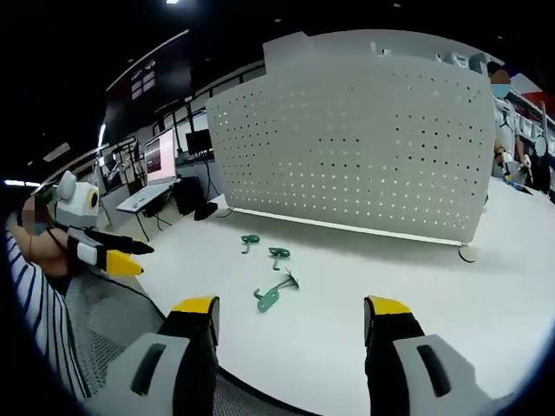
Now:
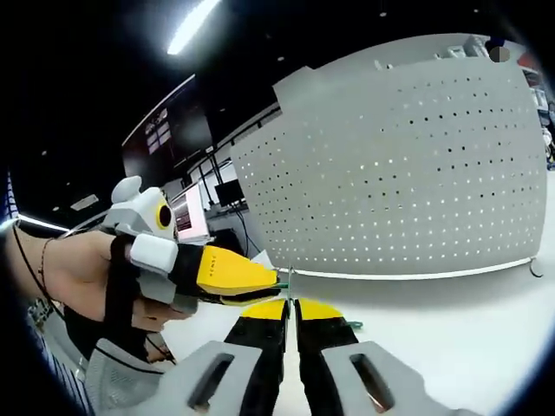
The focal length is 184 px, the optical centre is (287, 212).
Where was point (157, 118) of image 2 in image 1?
[144, 66]
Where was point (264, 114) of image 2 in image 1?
[248, 69]
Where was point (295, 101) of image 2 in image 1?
[280, 64]
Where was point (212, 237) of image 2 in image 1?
[178, 179]
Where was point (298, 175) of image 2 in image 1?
[262, 128]
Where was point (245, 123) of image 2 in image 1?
[228, 75]
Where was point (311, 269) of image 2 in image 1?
[264, 211]
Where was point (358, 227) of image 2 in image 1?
[304, 177]
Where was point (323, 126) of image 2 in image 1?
[289, 91]
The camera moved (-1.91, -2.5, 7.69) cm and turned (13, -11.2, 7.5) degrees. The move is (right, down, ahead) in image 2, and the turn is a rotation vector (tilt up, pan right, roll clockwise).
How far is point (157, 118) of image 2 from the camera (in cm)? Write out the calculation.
Match in image 1: (144, 66)
Lens distortion: too large to triangulate
Estimated depth ≈ 56.2 cm
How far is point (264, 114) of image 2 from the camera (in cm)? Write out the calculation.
Match in image 1: (248, 69)
Lens distortion: too large to triangulate
Estimated depth ≈ 371.7 cm
